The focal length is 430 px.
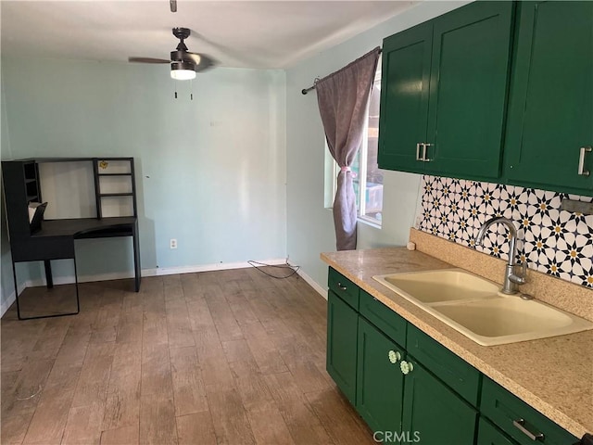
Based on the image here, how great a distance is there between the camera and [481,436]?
1423 millimetres

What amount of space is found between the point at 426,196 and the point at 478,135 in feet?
3.15

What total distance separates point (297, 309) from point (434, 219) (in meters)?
1.84

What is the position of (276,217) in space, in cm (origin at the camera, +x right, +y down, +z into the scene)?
(-25, -6, 536)

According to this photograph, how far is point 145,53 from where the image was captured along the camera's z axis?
13.3 feet

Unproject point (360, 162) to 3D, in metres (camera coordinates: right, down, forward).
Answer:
(0.55, -0.51, 3.70)

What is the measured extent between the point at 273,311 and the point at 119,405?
1.67 m

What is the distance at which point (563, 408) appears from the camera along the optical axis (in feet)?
3.69

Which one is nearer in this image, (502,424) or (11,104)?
(502,424)

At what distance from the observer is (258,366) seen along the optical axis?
9.93ft

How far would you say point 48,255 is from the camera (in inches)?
148

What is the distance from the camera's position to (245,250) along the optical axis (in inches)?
209

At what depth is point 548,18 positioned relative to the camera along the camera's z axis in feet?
4.63

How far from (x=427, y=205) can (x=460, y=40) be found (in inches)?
42.7

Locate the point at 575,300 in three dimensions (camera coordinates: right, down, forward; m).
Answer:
(1.09, 0.31, 1.70)

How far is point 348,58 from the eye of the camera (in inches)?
138

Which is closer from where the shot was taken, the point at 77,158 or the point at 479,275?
the point at 479,275

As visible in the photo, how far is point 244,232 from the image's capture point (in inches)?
208

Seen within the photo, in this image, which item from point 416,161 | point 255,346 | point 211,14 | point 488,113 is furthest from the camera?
point 255,346

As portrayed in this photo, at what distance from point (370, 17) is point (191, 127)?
2585mm

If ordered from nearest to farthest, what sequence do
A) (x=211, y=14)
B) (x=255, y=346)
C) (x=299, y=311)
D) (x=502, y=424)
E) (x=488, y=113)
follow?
(x=502, y=424) → (x=488, y=113) → (x=211, y=14) → (x=255, y=346) → (x=299, y=311)

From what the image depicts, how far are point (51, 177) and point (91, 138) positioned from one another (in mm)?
564

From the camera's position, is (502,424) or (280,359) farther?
(280,359)
